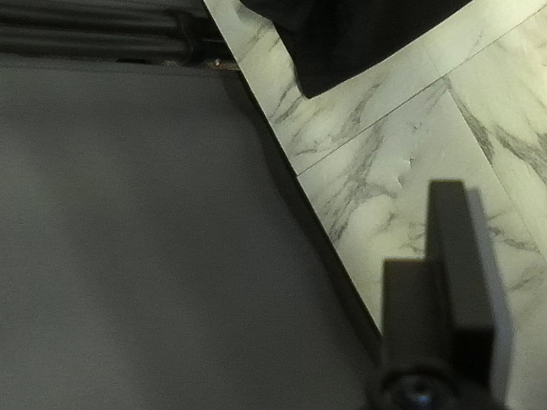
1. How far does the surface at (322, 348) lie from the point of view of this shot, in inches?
29.0 in
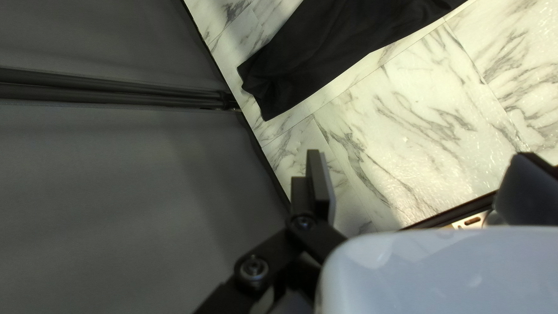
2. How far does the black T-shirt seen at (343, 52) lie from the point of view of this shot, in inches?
25.6 in
